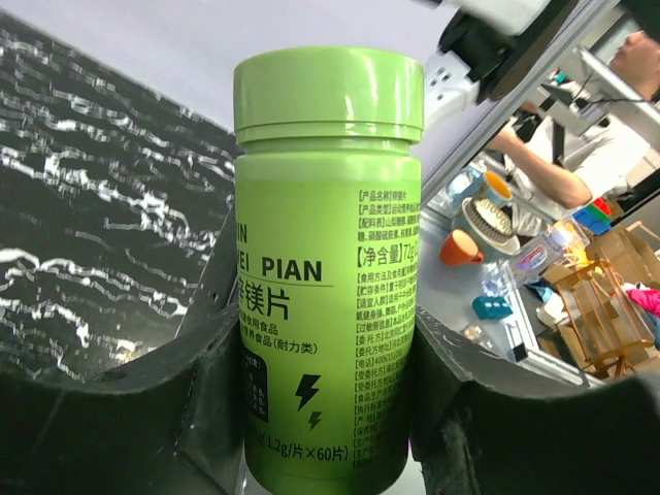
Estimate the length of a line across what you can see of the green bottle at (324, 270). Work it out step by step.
Real span ≈ 4.5 cm
Edges: (238, 270), (416, 270)
Apparent span = 416 - 238 = 178 px
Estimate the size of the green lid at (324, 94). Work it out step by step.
Real span ≈ 4.5 cm
Edges: (234, 95), (423, 94)
Apparent span = √((423 - 234)² + (95 - 94)²) = 189 px
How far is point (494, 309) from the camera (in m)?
0.73
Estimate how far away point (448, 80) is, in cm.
43.5
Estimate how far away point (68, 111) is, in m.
0.53
